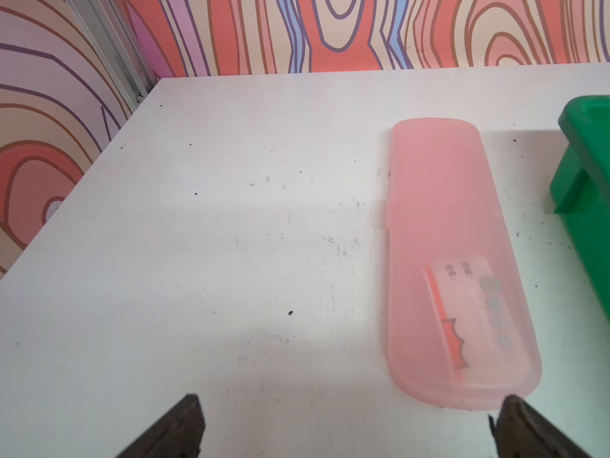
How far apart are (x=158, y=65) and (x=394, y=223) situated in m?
0.403

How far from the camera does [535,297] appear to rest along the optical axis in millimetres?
165

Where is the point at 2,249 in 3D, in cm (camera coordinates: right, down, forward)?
(-25.7, 1.8, 30.4)

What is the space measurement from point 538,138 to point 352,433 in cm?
27.4

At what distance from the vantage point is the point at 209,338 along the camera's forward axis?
0.186 metres

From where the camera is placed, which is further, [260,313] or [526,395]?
[260,313]

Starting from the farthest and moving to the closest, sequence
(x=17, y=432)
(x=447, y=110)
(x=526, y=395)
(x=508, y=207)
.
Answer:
(x=447, y=110)
(x=508, y=207)
(x=17, y=432)
(x=526, y=395)

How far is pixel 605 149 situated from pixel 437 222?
0.096 metres

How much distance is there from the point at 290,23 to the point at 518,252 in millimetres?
352

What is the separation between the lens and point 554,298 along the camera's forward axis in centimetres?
16.2

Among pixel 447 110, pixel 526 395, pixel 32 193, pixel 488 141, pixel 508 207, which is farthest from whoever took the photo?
pixel 32 193

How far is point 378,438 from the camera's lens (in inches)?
5.44

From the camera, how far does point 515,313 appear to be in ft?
0.474

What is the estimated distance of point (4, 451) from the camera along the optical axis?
6.65 inches

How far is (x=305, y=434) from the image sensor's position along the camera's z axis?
145 mm

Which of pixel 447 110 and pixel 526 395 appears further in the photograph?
pixel 447 110

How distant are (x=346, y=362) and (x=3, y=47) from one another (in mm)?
387

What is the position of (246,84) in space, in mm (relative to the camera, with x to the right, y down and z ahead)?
(-67, -161, 385)

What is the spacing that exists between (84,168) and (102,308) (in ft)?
0.757

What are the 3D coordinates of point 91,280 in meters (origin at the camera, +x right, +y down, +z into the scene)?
(-0.143, 0.033, 0.229)

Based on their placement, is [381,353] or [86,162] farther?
[86,162]

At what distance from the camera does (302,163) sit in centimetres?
27.5

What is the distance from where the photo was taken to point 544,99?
0.285 m
